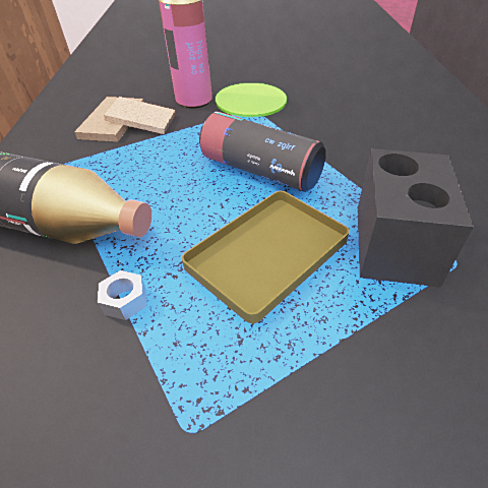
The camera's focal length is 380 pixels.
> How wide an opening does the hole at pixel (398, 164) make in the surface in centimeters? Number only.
3.4
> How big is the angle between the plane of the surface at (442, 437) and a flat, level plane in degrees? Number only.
0
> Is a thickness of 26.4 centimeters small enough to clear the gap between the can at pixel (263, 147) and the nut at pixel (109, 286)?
No
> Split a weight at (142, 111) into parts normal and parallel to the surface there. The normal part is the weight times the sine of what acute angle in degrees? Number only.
79
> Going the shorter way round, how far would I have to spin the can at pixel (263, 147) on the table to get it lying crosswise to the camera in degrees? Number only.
33
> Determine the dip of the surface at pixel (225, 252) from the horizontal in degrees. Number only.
0
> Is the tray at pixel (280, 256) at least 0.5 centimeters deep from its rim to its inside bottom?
Yes
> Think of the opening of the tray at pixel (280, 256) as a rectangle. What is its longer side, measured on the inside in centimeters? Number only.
12.8
